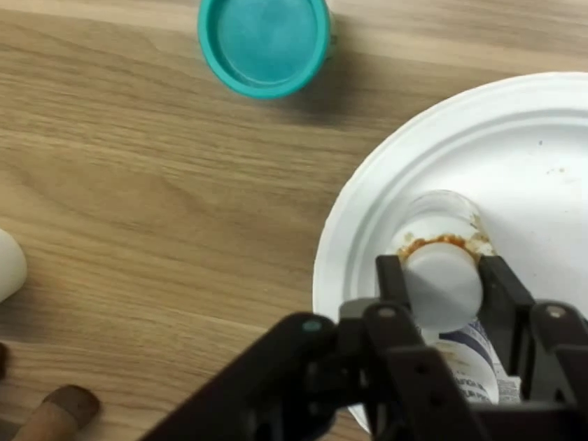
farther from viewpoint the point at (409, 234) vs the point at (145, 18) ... The point at (145, 18)
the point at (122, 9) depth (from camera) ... 10 inches
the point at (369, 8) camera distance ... 9 inches
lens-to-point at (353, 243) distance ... 10 inches
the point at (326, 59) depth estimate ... 10 inches
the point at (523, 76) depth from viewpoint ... 8 inches
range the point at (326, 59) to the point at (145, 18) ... 4 inches
